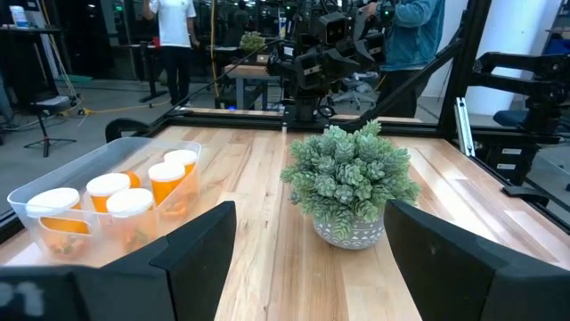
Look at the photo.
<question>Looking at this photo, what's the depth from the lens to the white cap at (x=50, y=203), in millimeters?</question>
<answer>297</answer>
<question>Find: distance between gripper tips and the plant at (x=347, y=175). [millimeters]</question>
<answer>187</answer>
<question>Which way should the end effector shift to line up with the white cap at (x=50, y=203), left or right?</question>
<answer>left</answer>
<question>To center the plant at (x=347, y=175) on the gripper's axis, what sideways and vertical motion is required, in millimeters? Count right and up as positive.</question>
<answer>(50, -54)</answer>
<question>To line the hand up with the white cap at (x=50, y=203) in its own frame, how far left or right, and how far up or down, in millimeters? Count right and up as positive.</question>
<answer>(-258, -85)</answer>
